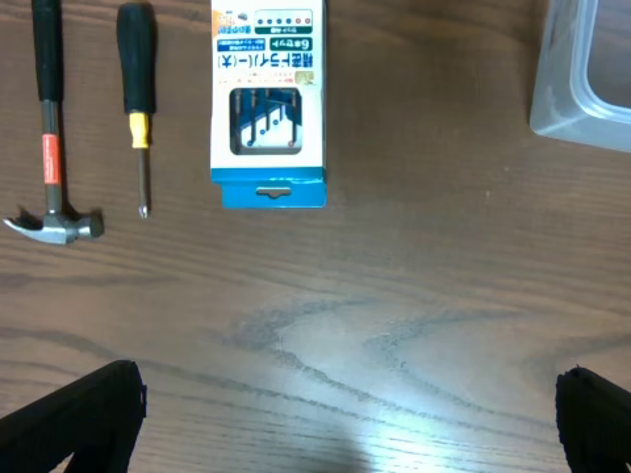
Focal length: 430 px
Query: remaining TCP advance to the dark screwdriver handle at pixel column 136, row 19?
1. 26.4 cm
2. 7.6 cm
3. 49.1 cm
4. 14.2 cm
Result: 1
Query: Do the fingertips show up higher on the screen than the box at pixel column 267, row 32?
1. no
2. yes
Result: 1
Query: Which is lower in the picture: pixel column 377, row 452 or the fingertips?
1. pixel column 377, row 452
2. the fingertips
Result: 1
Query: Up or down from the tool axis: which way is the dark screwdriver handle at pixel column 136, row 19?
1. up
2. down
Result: 1
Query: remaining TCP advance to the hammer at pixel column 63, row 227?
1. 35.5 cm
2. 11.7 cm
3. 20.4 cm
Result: 3
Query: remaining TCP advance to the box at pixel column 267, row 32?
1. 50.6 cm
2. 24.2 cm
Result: 2
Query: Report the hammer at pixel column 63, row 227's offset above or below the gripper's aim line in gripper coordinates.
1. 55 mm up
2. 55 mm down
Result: 2
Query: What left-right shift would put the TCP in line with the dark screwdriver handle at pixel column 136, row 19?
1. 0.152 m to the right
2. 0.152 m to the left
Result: 2
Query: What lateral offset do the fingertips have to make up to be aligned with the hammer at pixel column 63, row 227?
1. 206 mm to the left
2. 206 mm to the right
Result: 1
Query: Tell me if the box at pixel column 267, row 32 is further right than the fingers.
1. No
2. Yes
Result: 1
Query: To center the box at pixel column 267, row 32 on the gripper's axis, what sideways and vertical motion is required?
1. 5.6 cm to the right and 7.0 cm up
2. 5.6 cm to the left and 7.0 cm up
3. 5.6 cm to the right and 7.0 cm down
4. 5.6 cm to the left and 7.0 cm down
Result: 2
